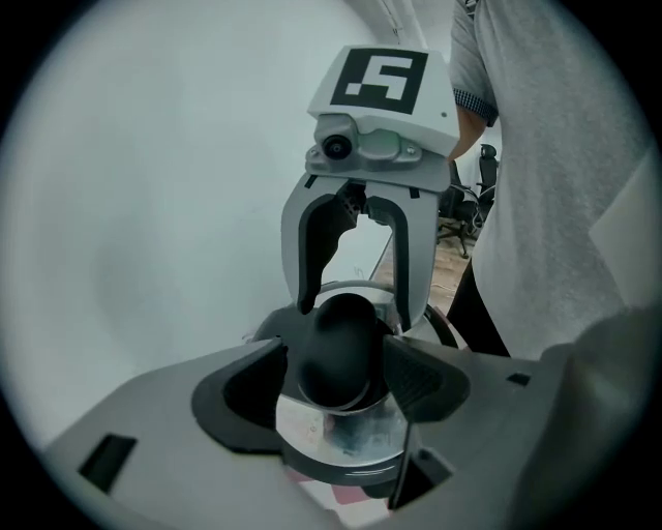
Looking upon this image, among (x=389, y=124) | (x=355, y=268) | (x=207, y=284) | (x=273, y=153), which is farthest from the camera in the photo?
(x=355, y=268)

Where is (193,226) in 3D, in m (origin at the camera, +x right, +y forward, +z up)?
(-0.315, 0.285, 0.083)

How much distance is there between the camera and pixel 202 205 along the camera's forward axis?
11.47 inches

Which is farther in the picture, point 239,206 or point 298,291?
point 239,206

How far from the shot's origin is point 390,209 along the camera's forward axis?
0.11 meters

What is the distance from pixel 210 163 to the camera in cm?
27.8

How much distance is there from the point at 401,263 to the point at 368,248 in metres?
1.16

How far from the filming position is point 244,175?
0.36 metres

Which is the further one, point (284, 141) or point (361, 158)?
point (284, 141)

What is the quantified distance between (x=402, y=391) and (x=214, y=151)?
50.7 centimetres

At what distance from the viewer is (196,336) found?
12.26 inches

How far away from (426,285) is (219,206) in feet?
1.45

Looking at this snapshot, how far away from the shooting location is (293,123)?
0.43 metres

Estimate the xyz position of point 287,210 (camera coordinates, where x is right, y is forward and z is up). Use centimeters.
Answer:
(-3.8, 12.8, 4.5)

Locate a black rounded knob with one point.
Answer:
(337,346)

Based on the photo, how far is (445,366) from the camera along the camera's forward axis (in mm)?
42

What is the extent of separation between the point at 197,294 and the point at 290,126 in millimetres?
593

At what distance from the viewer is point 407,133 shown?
88mm
